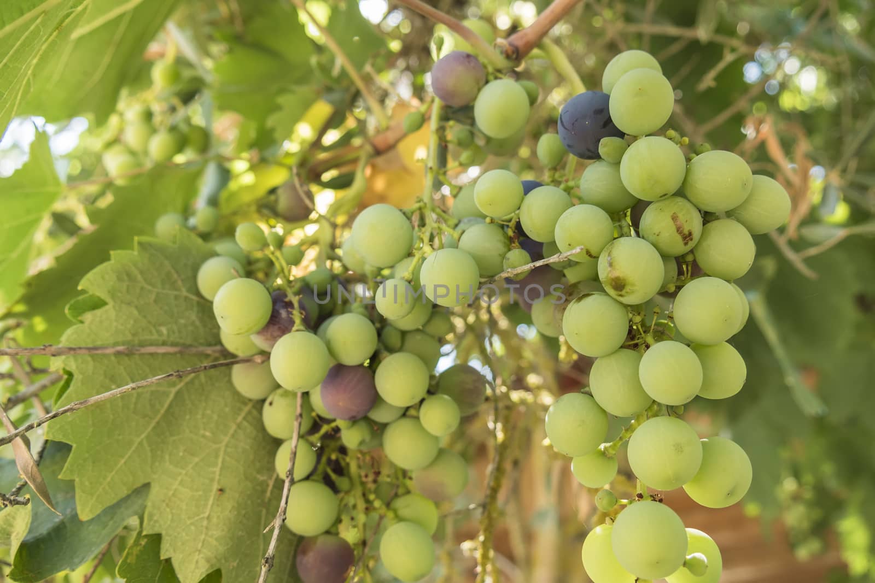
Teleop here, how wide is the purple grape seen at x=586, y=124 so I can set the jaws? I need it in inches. 0.6
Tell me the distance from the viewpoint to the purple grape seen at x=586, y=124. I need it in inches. 7.1
